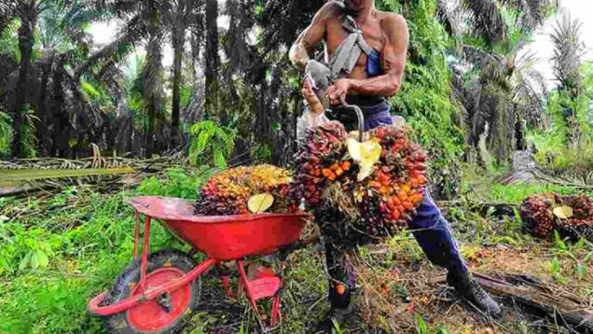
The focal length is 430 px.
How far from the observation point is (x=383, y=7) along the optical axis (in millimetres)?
6199

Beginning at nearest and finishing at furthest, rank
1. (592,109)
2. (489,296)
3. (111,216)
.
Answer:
(489,296)
(111,216)
(592,109)

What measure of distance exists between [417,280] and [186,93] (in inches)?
756

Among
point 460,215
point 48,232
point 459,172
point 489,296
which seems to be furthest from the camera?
point 459,172

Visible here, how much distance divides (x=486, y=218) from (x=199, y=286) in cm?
386

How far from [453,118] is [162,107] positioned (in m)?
10.6

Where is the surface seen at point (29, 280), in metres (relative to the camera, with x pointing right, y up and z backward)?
(-1.88, -0.80, -3.03)

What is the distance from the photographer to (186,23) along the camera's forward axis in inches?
452

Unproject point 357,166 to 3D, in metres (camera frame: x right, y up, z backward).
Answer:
(0.25, 0.00, -1.77)

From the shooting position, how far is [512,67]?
1822cm

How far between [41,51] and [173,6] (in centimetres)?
922

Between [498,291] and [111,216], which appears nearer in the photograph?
[498,291]

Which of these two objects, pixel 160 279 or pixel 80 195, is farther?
pixel 80 195

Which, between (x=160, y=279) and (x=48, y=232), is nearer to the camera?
(x=160, y=279)

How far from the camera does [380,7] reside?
6.26 m

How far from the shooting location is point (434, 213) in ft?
7.57

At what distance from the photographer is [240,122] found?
10.0 meters

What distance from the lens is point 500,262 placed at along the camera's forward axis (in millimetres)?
3512

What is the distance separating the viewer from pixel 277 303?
2278 millimetres

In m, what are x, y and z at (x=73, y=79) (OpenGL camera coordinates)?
(-9.29, 3.63, -17.95)

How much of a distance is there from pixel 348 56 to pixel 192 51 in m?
12.8

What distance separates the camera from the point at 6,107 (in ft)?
44.3

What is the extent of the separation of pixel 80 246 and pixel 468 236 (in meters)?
3.63
